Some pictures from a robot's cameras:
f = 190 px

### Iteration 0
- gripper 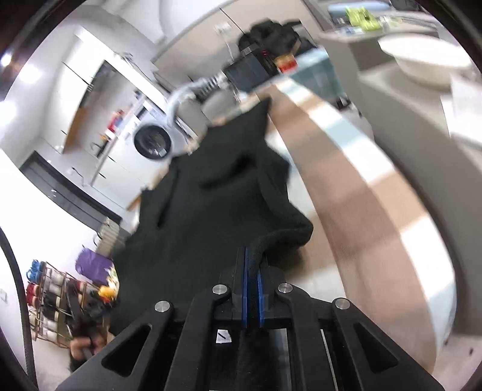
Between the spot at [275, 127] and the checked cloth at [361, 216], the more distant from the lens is the spot at [275, 127].
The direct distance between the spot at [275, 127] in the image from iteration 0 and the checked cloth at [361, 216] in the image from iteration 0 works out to 25.3 cm.

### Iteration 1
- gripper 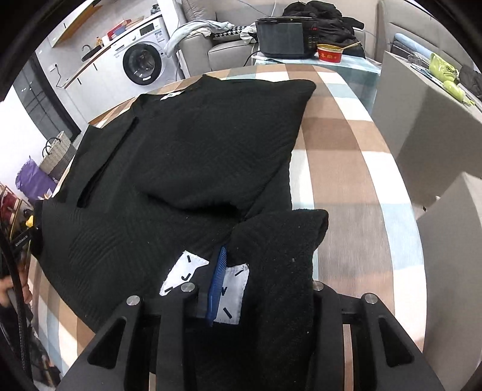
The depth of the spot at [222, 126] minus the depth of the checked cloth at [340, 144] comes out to 3.0 cm.
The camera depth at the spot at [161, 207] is 16.1 cm.
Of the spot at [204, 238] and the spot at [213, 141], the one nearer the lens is the spot at [204, 238].
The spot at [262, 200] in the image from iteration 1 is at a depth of 14.5 cm.
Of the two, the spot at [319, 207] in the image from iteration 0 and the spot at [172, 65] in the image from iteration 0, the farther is the spot at [172, 65] in the image from iteration 0.
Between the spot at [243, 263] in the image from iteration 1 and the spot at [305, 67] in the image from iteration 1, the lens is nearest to the spot at [243, 263] in the image from iteration 1.
